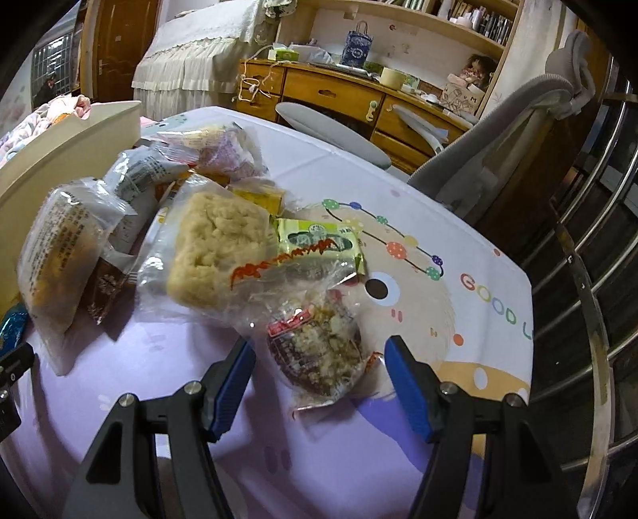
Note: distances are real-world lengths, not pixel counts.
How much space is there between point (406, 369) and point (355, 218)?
0.16m

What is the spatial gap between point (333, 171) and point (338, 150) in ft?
0.24

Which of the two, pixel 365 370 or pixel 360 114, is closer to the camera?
pixel 365 370

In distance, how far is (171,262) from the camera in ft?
0.35

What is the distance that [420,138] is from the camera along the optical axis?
749 mm

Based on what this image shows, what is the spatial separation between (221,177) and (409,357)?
0.19 meters

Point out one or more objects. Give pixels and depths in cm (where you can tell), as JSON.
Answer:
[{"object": "clear-wrapped nut cake", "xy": [319, 351]}, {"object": "table", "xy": [458, 255], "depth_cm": 22.6}]

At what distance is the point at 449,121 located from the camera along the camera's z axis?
644 mm

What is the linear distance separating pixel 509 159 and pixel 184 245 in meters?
0.72

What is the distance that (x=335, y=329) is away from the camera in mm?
109

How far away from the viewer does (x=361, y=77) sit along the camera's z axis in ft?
2.62

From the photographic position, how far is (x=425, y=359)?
146 millimetres

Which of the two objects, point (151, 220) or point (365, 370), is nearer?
point (365, 370)

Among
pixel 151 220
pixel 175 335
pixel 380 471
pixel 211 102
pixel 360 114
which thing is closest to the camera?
pixel 380 471

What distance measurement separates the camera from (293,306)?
0.11 metres

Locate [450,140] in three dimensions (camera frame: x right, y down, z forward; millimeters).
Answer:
(461, -477, 682)

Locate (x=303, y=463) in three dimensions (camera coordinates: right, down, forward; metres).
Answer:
(-0.009, 0.094, 0.095)

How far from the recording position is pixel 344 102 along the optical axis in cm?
81.5
